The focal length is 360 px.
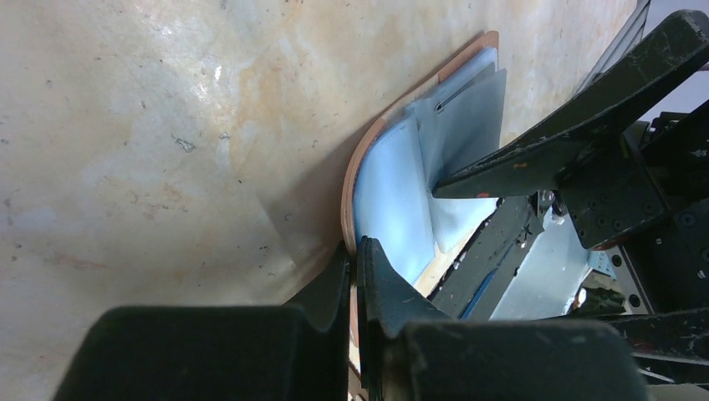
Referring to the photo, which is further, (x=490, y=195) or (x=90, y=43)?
(x=490, y=195)

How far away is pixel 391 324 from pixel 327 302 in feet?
0.069

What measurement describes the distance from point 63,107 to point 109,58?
15 mm

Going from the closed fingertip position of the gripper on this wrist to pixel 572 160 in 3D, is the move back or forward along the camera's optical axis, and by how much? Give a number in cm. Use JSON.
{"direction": "forward", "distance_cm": 3.3}

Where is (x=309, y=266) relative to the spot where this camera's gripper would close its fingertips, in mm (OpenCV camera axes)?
(-21, 8, 1)

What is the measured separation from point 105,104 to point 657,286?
224 mm

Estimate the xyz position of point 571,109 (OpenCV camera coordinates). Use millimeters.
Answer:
(95, -41, 161)

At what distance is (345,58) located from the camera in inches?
5.24

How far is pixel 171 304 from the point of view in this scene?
0.360ft

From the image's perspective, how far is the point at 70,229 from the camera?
0.280 ft

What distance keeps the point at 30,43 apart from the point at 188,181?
4.4 cm

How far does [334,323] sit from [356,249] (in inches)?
2.50

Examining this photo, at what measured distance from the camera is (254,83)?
4.31 inches

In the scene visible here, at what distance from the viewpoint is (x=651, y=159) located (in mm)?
167

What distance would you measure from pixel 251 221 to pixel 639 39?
2.166ft

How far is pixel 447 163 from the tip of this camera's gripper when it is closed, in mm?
73

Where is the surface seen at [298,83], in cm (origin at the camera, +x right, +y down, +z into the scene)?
(-2.1, -3.9, 12.1)

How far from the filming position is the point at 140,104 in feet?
0.291

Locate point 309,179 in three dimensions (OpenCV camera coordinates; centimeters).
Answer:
(-1.9, -0.8, 13.7)

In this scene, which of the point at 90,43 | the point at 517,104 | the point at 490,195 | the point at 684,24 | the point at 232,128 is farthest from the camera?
the point at 517,104

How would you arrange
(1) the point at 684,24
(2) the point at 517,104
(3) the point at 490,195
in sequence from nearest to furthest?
1. (1) the point at 684,24
2. (3) the point at 490,195
3. (2) the point at 517,104

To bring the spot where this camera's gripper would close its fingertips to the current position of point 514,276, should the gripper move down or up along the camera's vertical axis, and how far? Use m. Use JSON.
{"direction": "down", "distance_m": 0.061}

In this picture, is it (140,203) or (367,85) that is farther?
(367,85)

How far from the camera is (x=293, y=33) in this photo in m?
0.114

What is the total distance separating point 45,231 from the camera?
3.22 inches

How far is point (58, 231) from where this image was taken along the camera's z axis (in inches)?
3.29

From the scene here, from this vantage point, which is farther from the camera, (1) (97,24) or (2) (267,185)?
(2) (267,185)
